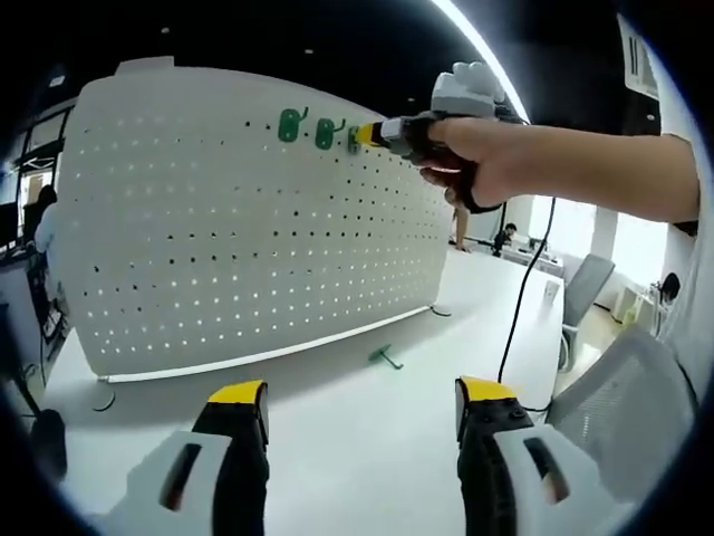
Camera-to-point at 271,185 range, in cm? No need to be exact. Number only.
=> 25
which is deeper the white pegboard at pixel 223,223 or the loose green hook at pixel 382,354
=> loose green hook
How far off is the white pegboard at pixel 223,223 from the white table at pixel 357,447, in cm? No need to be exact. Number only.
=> 28
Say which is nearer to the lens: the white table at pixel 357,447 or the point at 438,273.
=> white table at pixel 357,447
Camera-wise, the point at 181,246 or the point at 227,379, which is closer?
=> point at 181,246
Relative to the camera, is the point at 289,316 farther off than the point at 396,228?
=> nope
